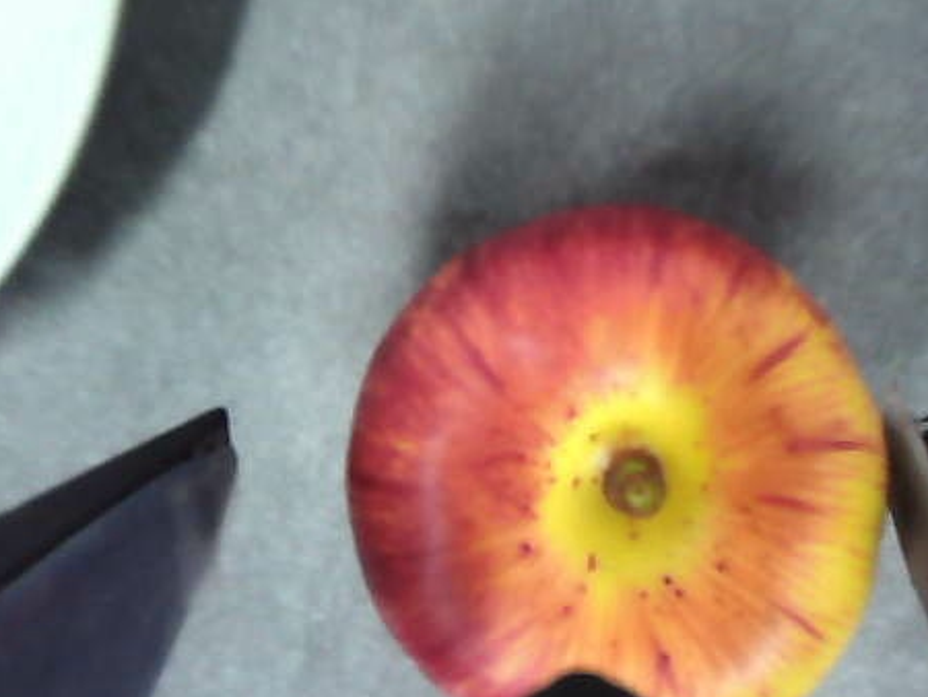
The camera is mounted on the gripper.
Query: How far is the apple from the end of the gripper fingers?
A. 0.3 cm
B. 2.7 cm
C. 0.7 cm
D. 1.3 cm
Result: B. 2.7 cm
